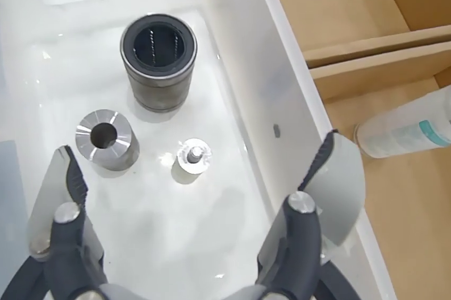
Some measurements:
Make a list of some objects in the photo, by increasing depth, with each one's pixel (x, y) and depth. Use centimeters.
small silver metal part: [300, 202]; 8.4 cm
small silver metal part: [106, 137]; 18.0 cm
metal cylinder with hole: [159, 51]; 19.9 cm

